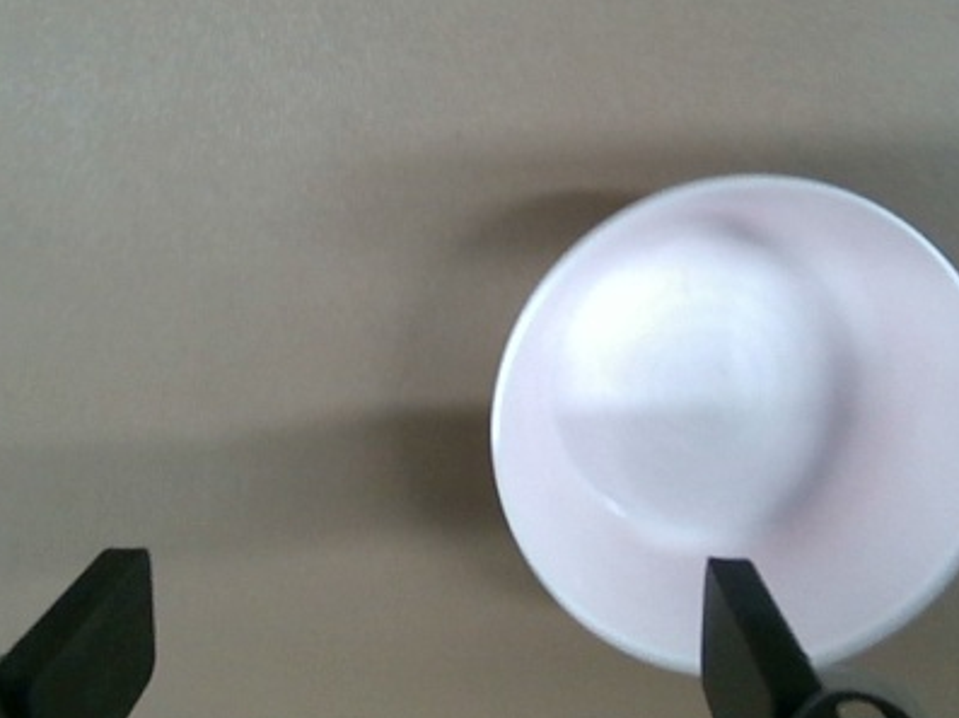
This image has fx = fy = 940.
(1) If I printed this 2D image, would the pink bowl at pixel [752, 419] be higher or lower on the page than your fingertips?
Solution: Higher
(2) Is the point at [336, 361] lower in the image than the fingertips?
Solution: No
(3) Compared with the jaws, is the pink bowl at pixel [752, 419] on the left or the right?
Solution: Right
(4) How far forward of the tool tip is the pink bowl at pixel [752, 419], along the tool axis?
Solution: 93 millimeters
